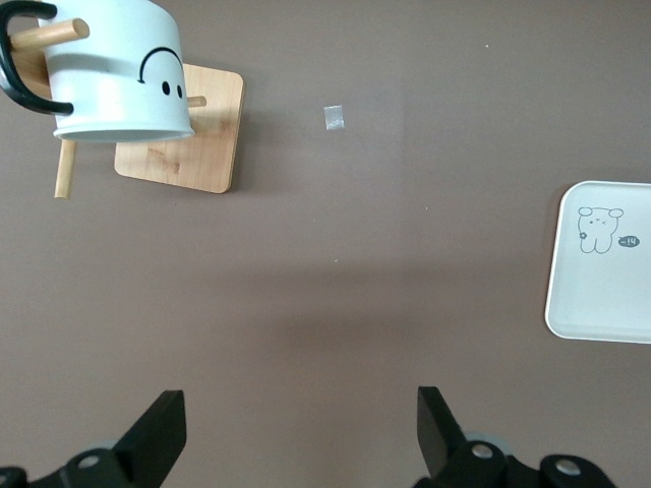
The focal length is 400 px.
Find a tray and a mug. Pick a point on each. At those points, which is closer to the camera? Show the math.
Tray: pixel (600, 282), depth ~ 54.1 cm
Mug: pixel (116, 78), depth ~ 25.2 cm
Compare the depths: 25.2 < 54.1
Closer to the camera: mug
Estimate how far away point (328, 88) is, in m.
0.52
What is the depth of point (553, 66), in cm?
50.6
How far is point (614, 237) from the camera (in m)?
0.53
